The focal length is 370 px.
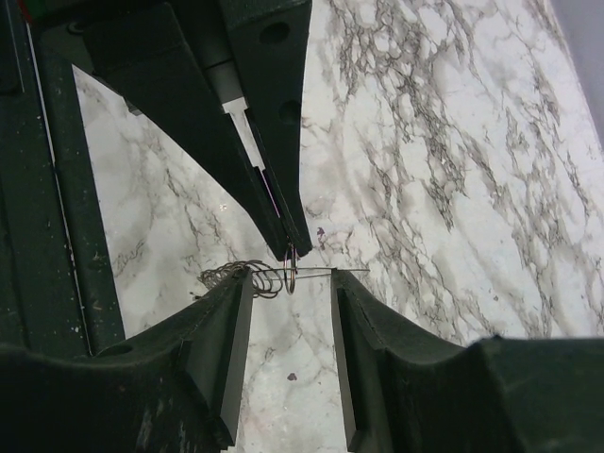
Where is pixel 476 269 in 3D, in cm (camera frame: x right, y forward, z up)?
(21.4, 46.1, -5.0)

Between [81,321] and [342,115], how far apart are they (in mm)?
345

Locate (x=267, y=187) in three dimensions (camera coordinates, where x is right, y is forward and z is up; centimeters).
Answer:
(-1.5, 14.6, 1.6)

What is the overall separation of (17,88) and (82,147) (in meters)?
0.075

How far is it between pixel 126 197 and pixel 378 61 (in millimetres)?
344

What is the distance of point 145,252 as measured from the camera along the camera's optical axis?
0.348 metres

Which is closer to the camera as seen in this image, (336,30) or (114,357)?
(114,357)

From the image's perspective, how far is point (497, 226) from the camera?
1.586 feet

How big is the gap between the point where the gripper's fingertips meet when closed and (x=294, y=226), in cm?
2.3

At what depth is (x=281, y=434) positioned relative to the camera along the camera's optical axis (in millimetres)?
356

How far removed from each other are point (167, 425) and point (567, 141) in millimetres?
670

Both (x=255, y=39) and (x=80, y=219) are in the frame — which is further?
(x=80, y=219)

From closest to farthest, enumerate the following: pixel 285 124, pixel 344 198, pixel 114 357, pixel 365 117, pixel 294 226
pixel 114 357 < pixel 285 124 < pixel 294 226 < pixel 344 198 < pixel 365 117

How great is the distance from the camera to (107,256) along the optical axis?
1.122 feet

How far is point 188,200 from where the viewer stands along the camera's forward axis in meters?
0.369

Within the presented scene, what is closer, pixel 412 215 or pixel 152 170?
pixel 152 170

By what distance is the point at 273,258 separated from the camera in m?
0.384

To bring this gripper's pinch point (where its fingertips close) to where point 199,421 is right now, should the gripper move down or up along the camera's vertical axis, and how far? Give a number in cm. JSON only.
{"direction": "down", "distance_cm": 2.1}

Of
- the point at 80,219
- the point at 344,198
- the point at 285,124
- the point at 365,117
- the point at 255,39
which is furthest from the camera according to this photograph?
the point at 365,117

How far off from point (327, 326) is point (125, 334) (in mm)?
194

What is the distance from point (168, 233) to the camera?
1.174ft

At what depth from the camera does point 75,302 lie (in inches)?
12.82

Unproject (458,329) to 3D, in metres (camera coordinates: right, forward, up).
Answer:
(0.182, 0.437, -0.120)

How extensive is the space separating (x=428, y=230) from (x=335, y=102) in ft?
0.627

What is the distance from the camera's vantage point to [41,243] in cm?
32.4

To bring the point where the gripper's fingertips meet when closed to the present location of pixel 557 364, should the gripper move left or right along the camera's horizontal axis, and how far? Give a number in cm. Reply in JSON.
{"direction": "right", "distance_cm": 2.7}

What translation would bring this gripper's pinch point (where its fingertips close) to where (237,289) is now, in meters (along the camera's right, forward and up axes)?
(-0.016, -0.030, 0.000)
